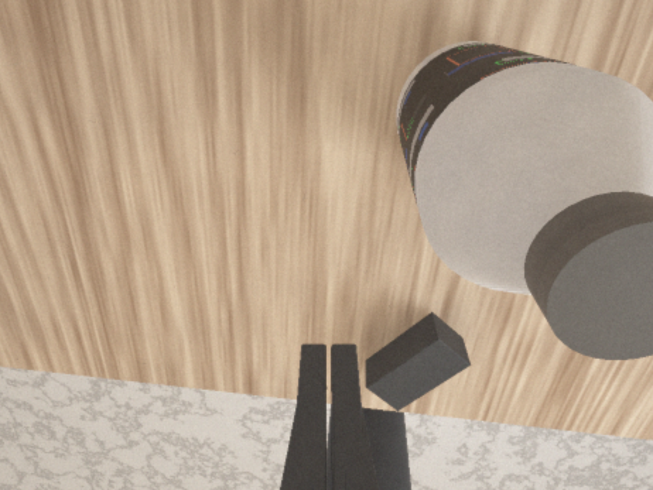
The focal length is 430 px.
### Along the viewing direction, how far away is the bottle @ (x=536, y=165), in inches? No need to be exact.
4

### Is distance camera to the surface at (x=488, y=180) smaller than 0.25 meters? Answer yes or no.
Yes.

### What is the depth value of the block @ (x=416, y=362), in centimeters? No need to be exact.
26

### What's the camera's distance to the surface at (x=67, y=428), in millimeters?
1499

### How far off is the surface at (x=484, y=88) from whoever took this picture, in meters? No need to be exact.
0.11

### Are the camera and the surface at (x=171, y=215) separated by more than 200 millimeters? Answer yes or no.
Yes.

